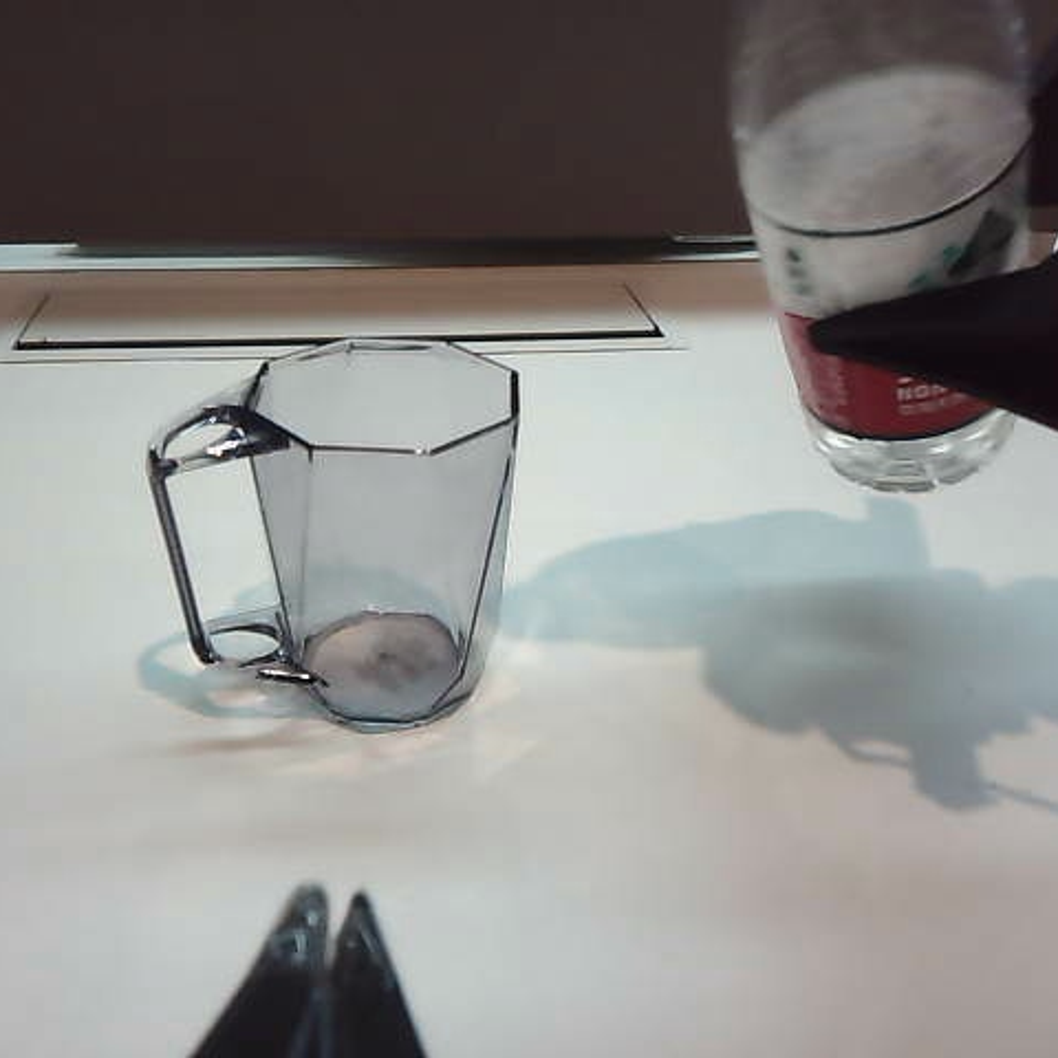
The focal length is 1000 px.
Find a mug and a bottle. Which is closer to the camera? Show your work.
Mug: at (397, 616), depth ≈ 28.9 cm
Bottle: at (926, 219), depth ≈ 24.5 cm
Depths: 24.5 < 28.9
Answer: bottle
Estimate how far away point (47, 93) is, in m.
0.610
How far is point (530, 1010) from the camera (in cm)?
23.9
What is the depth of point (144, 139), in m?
0.630
